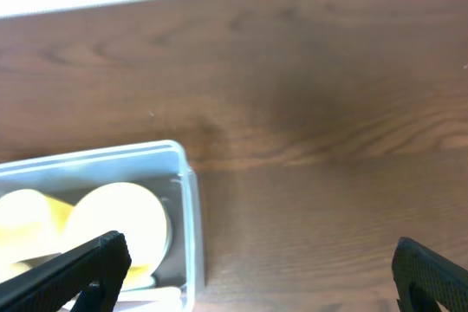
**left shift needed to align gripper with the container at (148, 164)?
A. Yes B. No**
A

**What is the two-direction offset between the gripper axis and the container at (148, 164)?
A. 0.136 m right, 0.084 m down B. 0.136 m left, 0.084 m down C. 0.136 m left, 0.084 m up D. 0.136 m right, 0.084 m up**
B

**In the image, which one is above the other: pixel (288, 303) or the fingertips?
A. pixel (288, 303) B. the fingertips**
B

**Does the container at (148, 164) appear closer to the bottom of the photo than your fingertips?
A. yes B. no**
B

